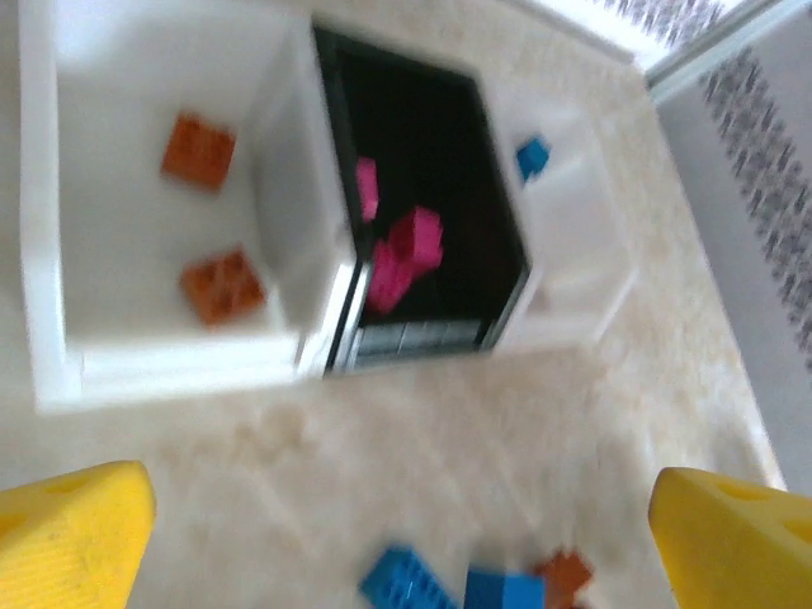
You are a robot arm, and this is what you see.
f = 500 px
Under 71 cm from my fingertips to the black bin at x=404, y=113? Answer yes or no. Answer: Yes.
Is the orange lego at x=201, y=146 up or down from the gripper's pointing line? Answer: up
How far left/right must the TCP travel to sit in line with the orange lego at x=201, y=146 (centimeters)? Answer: 10.7 to the left
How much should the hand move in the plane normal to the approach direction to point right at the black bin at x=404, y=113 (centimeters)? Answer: 0.1 to the right, 4.2 up
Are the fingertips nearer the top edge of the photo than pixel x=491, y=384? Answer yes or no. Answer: No.
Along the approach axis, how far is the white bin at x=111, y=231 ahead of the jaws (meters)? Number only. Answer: 0.167
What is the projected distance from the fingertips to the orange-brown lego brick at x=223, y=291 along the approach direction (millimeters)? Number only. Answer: 160
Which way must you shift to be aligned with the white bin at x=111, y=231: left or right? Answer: left
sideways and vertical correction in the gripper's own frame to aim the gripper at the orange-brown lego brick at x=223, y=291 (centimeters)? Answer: 8.9 to the left, 3.0 down
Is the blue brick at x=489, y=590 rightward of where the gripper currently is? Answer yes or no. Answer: Yes.
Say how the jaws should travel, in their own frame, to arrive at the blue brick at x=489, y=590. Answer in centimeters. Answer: 5.0 to the right, 19.6 down, 11.4 forward
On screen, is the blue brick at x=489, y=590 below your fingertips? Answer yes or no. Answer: Yes.
